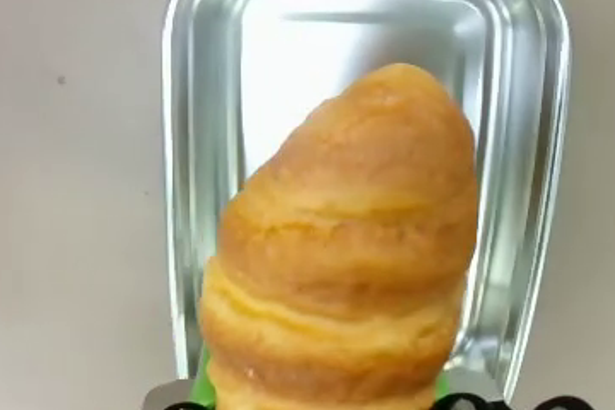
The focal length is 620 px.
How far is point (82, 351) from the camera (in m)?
0.295
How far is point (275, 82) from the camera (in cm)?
24.3
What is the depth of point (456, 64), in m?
0.234
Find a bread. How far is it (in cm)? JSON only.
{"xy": [332, 289], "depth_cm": 9.4}
